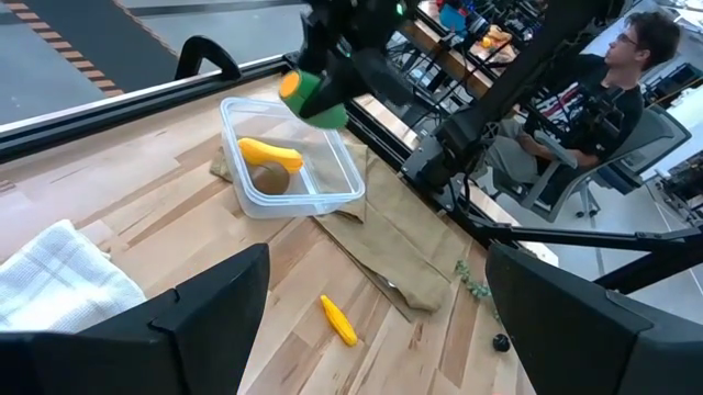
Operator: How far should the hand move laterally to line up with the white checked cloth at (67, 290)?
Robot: 22.3 cm left
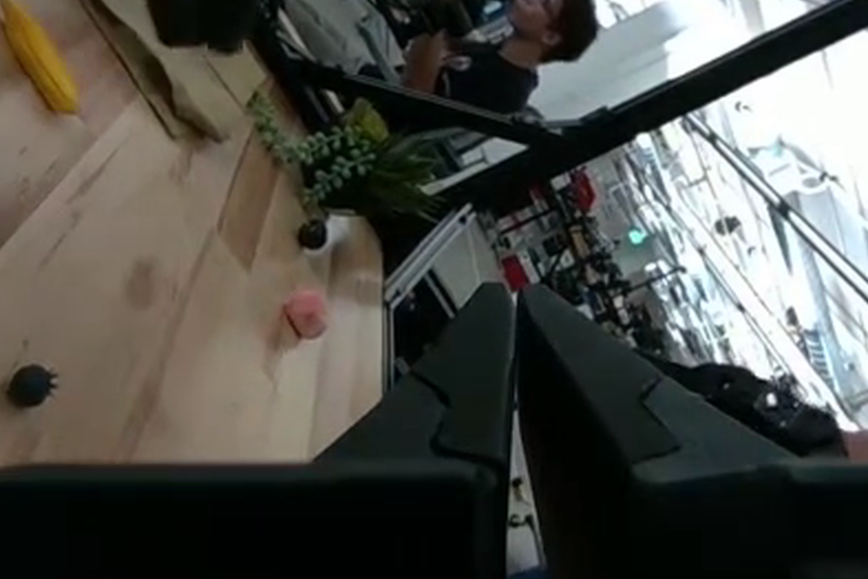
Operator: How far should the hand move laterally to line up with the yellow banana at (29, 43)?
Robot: 22.5 cm left
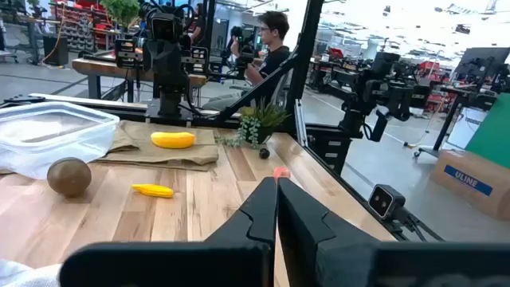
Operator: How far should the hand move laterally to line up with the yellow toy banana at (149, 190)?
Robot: 17.7 cm left
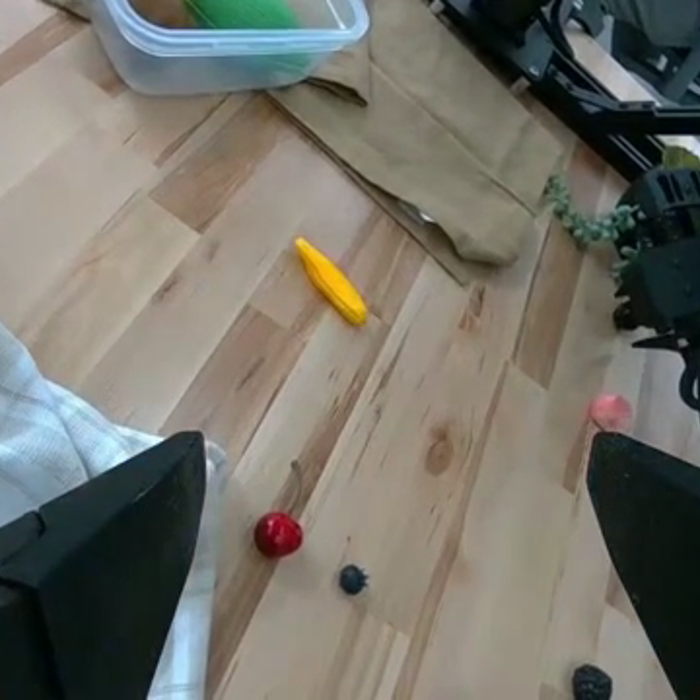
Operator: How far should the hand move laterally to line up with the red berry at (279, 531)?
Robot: 4.8 cm left
